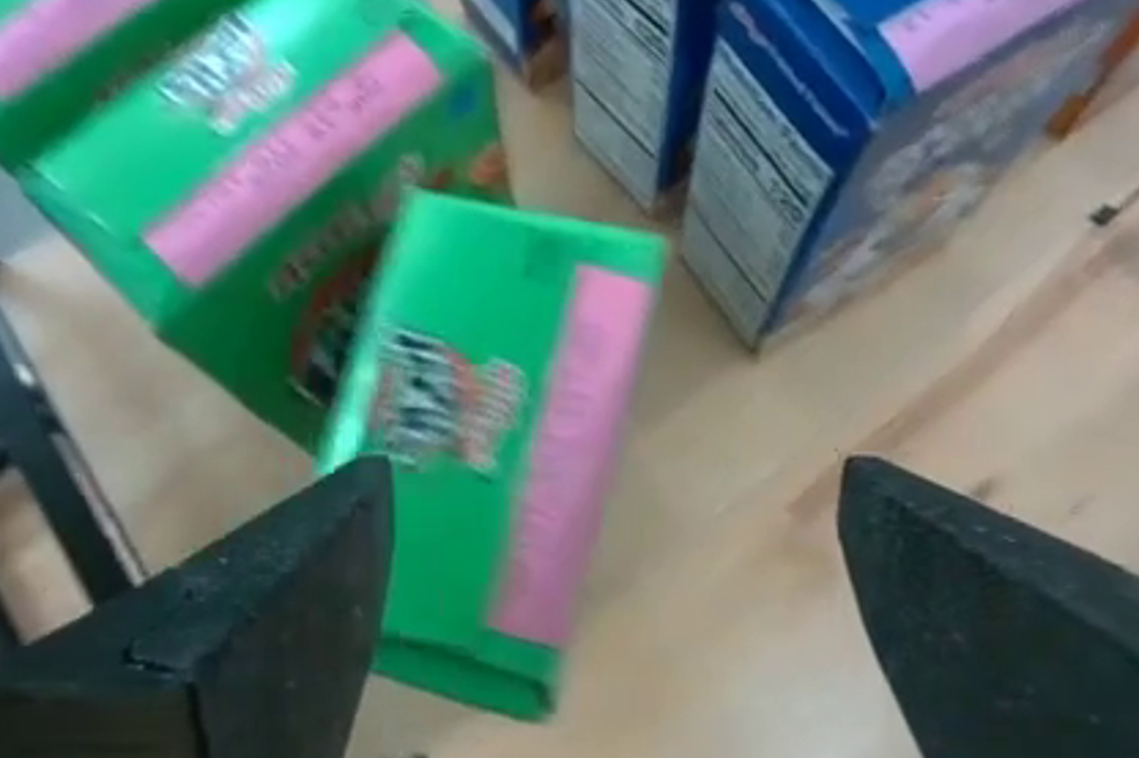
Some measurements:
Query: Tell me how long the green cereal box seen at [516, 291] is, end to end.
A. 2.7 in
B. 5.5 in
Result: A
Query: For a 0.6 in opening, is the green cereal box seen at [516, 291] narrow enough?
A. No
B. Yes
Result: A
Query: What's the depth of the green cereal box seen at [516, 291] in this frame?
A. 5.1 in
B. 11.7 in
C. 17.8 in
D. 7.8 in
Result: A
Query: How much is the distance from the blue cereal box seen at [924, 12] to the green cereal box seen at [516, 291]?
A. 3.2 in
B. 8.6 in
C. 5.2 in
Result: A
